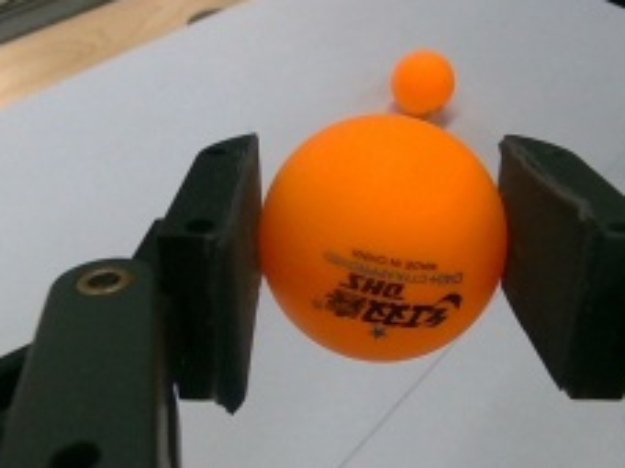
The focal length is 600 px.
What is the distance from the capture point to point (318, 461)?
23.6 cm

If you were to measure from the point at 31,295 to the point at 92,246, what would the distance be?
1.46 inches

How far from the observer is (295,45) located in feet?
1.434

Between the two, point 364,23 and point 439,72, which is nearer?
point 439,72

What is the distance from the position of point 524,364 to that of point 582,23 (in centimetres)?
34.0

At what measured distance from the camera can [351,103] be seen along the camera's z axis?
1.286 ft

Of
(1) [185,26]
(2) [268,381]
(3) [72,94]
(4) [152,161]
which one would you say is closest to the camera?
(2) [268,381]

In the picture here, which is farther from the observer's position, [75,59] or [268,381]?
[75,59]

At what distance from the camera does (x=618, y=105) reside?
405 millimetres

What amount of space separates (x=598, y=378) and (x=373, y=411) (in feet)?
0.582

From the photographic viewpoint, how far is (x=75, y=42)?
472 mm

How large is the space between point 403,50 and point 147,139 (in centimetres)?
20.0

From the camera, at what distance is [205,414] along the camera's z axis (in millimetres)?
248

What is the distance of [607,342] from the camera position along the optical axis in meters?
0.080

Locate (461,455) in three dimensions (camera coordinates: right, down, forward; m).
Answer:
(0.061, 0.090, 0.239)

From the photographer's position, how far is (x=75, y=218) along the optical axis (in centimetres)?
31.8

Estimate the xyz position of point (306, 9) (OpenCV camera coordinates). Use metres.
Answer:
(-0.004, -0.177, 0.472)

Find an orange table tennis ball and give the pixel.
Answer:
(384,235)
